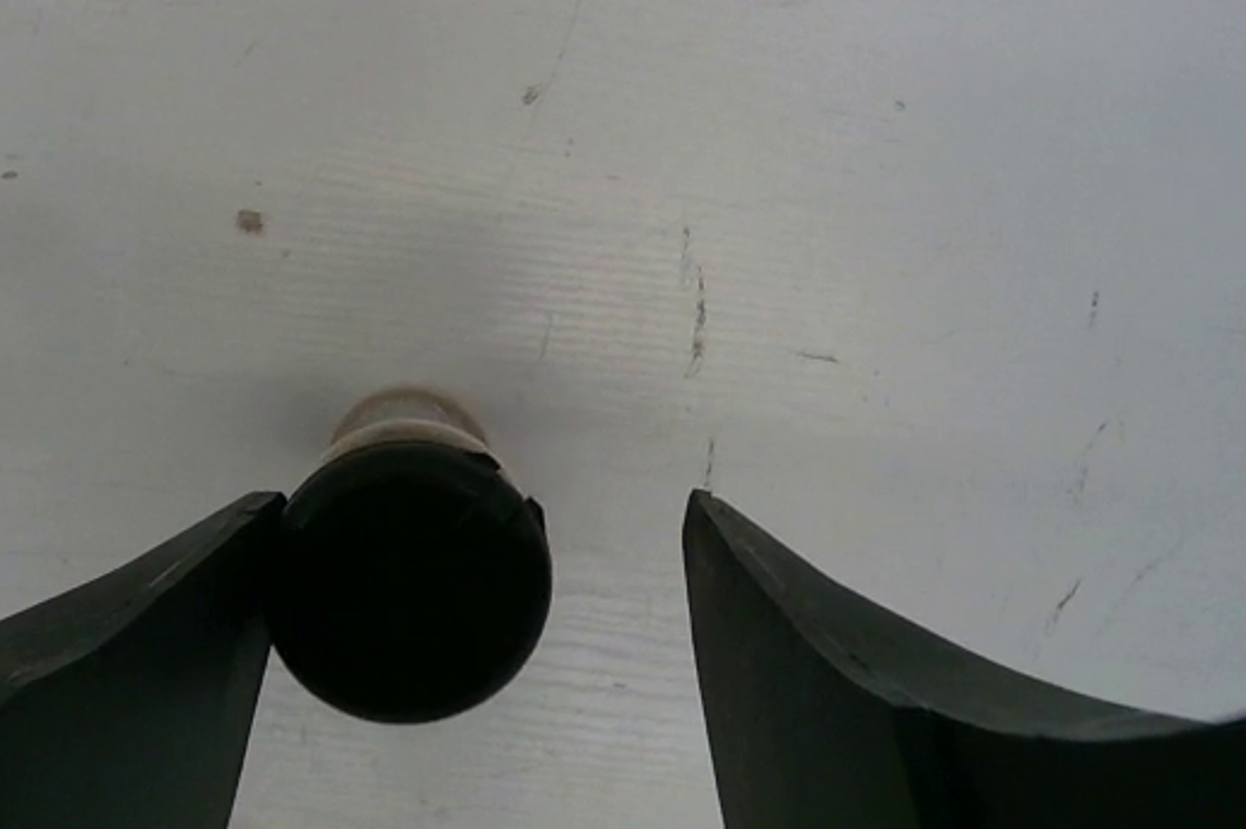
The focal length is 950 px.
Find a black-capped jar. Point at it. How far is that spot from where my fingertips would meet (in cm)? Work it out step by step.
Where the fingertips would meet: pixel (483, 515), depth ≈ 14.9 cm
Black-capped jar: pixel (408, 586), depth ≈ 13.1 cm
Ahead = object depth - fingertip depth = 13.1 - 14.9 = -1.8 cm
Right of the fingertips ≈ -1.0 cm
Down from the fingertips ≈ 0.8 cm
Distance = √(ahead² + right² + down²) = √((-1.8)² + (-1.0)² + 0.8²) = 2.2 cm
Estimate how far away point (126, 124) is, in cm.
21.8
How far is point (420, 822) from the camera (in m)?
0.245
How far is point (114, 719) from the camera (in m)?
0.088
